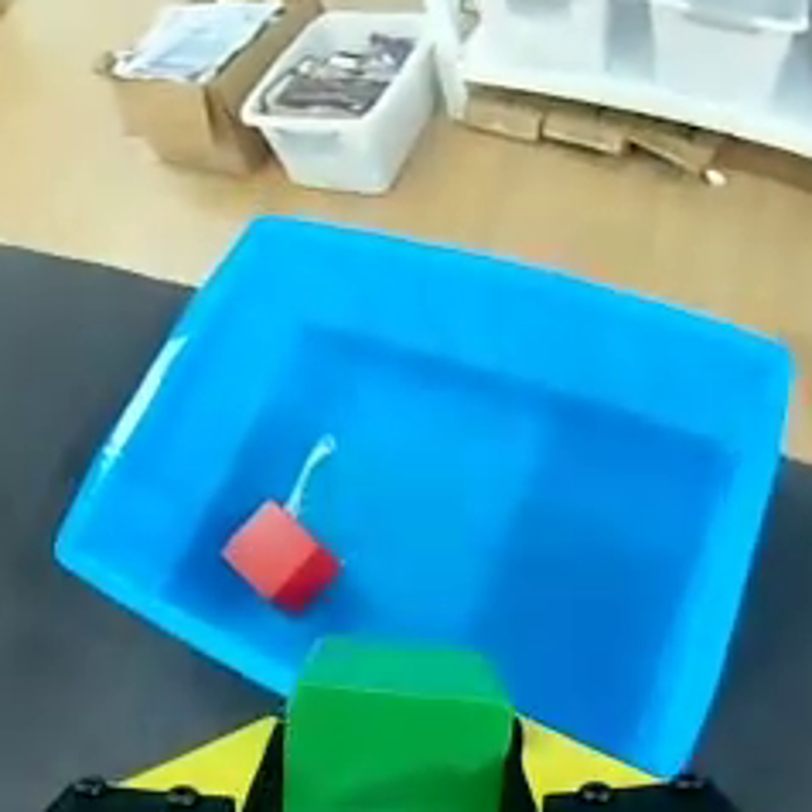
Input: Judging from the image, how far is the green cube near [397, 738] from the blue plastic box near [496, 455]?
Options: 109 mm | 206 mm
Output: 206 mm
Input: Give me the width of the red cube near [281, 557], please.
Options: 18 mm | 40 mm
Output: 40 mm
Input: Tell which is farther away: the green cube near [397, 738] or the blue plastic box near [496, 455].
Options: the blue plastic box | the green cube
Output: the blue plastic box
